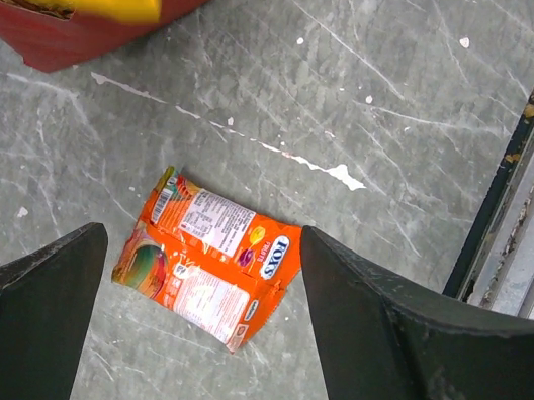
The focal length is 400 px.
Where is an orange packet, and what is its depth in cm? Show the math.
Location: (219, 263)
Endpoints: (136, 224), (281, 297)
Apparent size = √((281 - 136)² + (297 - 224)²) = 162 px
Actual size ≈ 16.2 cm
Depth = focal length · actual size / apparent size = 400 · 16.2 / 162 = 40.0 cm
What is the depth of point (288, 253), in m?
0.374
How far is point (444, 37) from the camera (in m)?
0.391
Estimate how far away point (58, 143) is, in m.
0.456
